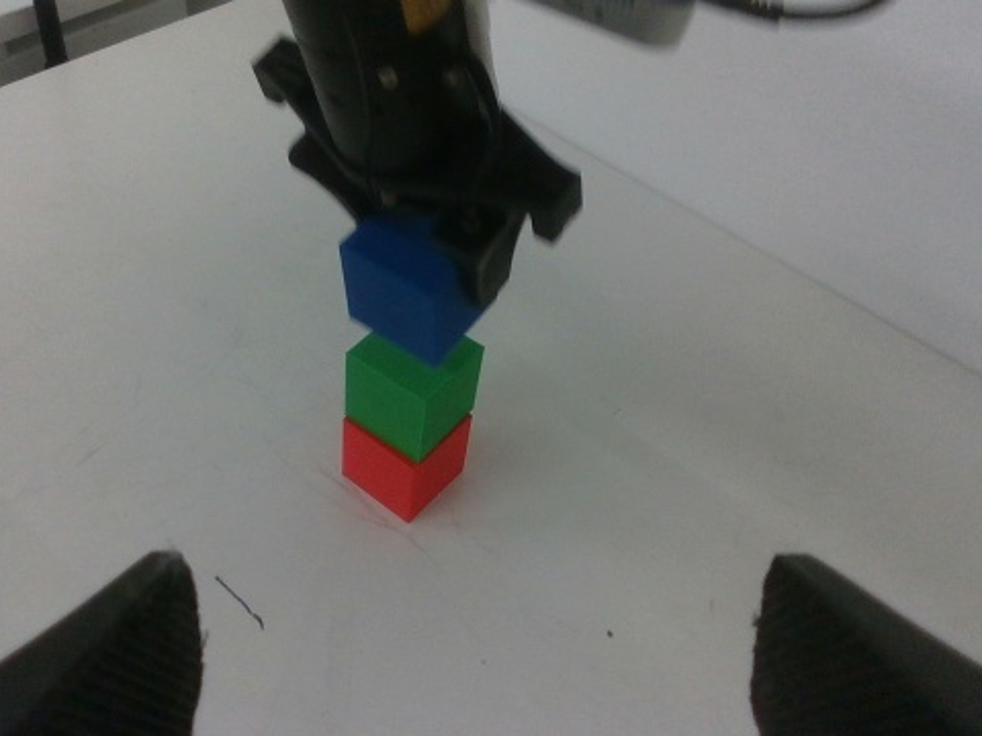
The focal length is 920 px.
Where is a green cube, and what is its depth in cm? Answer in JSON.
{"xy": [408, 397], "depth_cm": 44.5}
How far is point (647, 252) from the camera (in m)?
0.686
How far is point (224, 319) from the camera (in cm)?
59.7
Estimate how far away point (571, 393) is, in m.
0.583
